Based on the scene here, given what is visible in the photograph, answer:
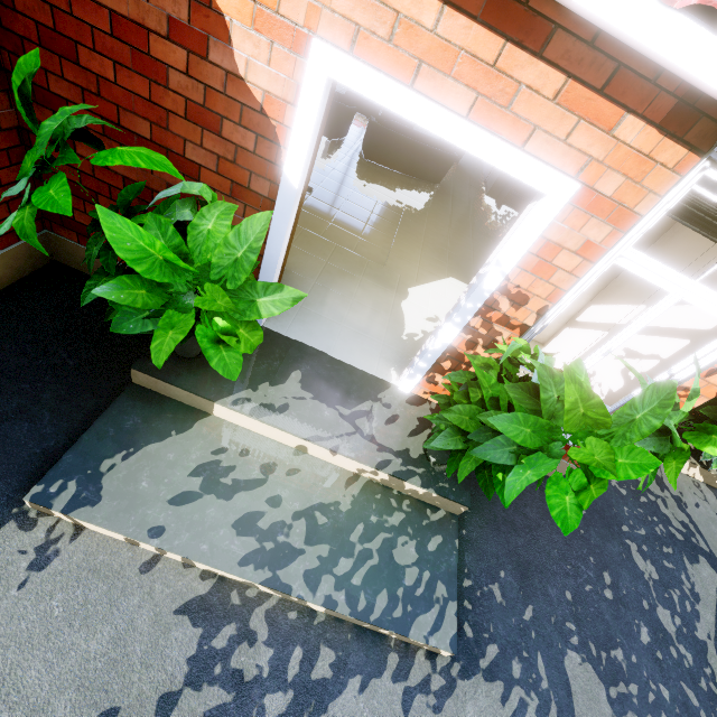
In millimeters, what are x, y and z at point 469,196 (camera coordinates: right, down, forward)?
(2784, -4043, 8953)

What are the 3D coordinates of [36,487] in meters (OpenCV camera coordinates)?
(-2.00, 0.80, 2.23)

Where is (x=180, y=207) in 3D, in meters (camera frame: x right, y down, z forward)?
(-1.02, -0.87, 2.06)

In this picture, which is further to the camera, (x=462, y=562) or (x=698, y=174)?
(x=462, y=562)

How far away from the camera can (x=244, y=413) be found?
9.39 ft

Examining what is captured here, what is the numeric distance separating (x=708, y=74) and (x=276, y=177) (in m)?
2.34

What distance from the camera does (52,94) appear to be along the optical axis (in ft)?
8.18

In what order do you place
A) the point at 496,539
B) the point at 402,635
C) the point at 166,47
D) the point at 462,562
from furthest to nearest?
the point at 496,539 → the point at 462,562 → the point at 402,635 → the point at 166,47

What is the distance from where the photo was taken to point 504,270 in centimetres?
261

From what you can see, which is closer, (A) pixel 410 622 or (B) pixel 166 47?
(B) pixel 166 47

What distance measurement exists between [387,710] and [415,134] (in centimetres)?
861

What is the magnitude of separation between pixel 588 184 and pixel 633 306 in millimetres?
2650

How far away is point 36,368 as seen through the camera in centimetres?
283

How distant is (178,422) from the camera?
9.25 feet

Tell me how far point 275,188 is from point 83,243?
6.80 ft

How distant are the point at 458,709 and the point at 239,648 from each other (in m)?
1.56

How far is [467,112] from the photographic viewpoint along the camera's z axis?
2072mm

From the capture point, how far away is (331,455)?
9.86ft

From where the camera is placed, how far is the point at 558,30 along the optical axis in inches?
70.1

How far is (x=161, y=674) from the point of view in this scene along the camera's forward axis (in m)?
2.03

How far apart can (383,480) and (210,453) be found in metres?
1.44

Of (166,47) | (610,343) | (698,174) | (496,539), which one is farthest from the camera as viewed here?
(496,539)

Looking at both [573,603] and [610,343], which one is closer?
[610,343]
